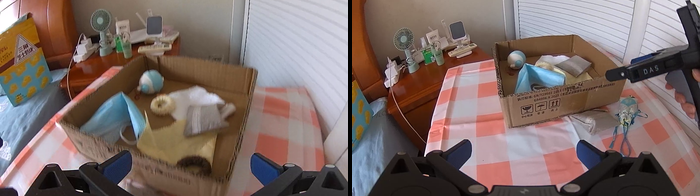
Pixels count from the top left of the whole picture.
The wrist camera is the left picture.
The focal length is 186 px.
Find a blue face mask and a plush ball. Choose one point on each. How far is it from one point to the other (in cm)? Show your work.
Blue face mask: at (111, 119), depth ≈ 26.7 cm
Plush ball: at (151, 81), depth ≈ 33.9 cm
Offset across the image ≈ 8.3 cm
Depth offset = 33.9 − 26.7 = 7.2 cm
Total distance = √(offset across the image² + depth offset²) = √(8.3² + 7.2²) = 11.0 cm
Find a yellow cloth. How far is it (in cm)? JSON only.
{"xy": [178, 143], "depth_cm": 25.5}
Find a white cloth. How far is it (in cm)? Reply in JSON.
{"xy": [196, 97], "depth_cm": 34.6}
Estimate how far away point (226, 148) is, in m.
0.256
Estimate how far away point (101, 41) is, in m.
0.697
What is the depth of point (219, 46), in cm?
94.5
